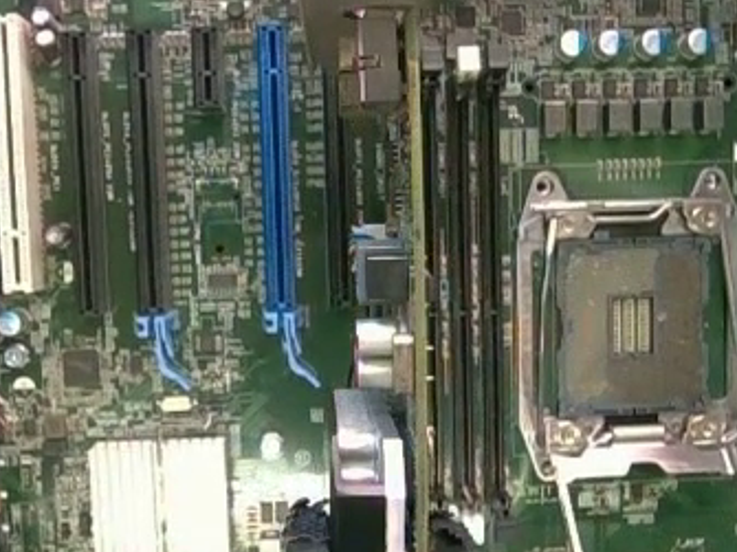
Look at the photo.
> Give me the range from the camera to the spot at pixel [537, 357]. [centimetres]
~29.0 centimetres.
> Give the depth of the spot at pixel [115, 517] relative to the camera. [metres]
~0.282 metres.
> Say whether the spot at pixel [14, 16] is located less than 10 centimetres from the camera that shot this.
No.
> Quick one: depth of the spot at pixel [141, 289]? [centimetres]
~27.8 centimetres.
